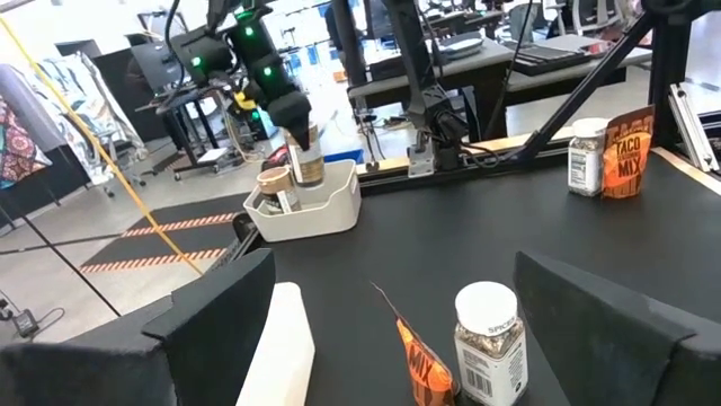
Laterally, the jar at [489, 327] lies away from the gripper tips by 7.9 cm right.
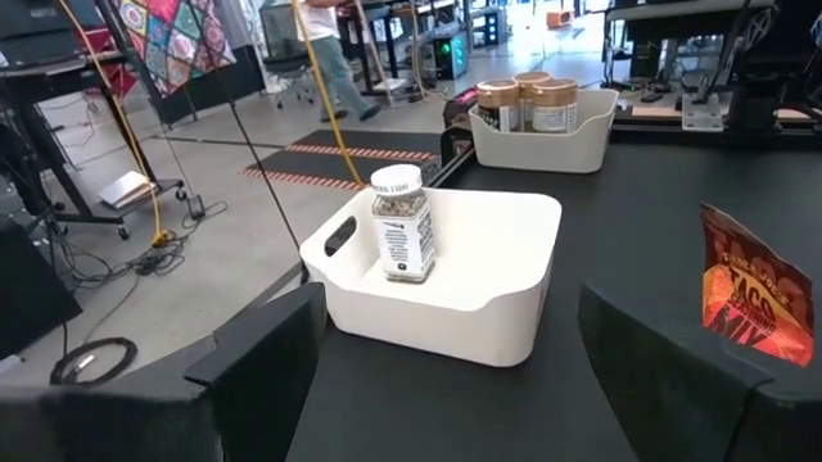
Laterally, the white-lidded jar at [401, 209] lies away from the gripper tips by 2.3 cm left.
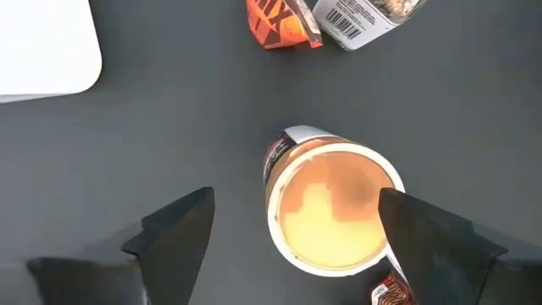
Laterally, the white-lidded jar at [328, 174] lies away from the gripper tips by 1.2 cm right.
